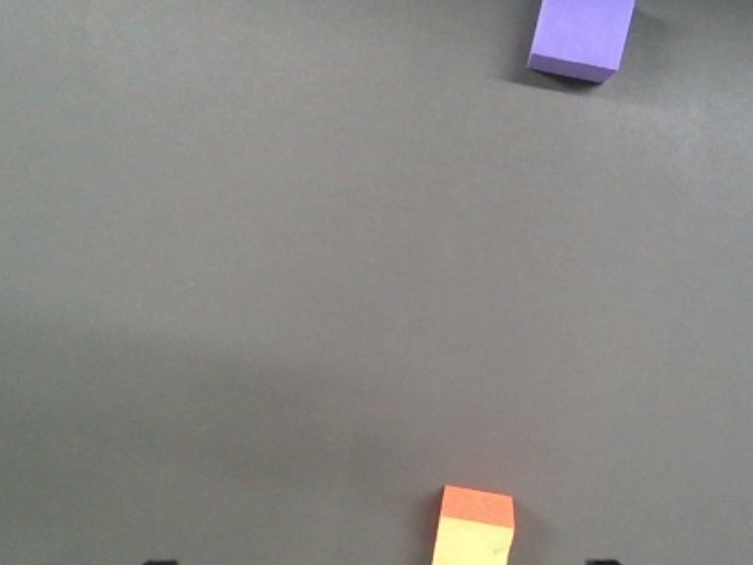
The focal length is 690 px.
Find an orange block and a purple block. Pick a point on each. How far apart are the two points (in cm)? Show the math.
Orange block: at (475, 525), depth ≈ 54.7 cm
Purple block: at (585, 6), depth ≈ 46.7 cm
Offset across the image ≈ 38.1 cm
Depth offset = 54.7 - 46.7 = 8.0 cm
Total distance = √(offset across the image² + depth offset²) = √(38.1² + 8.0²) = 38.9 cm
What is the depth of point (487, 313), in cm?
57.4
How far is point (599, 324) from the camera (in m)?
0.57
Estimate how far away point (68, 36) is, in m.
0.56
